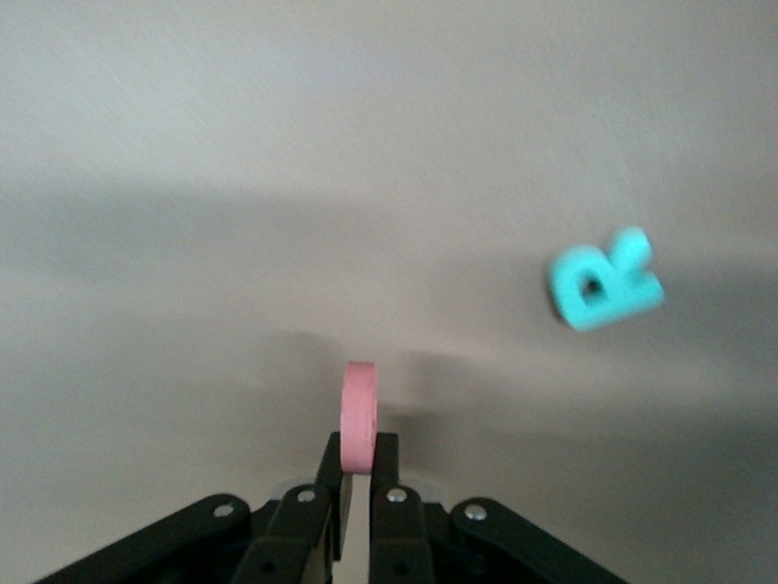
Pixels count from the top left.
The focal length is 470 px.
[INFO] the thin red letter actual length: 32 millimeters
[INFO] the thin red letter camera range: 135 millimeters
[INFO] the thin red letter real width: 11 millimeters
